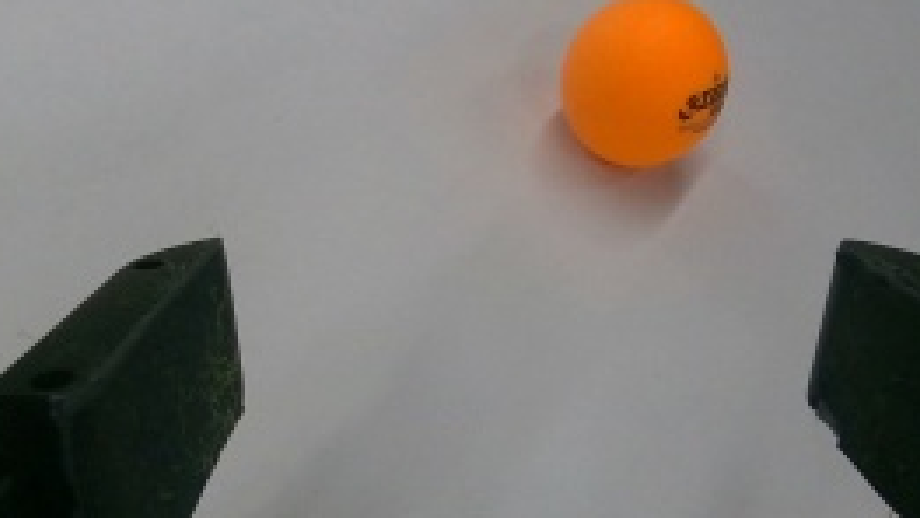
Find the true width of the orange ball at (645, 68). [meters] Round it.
Close to 0.04 meters.
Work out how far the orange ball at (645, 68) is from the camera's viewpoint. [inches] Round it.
7 inches, roughly.
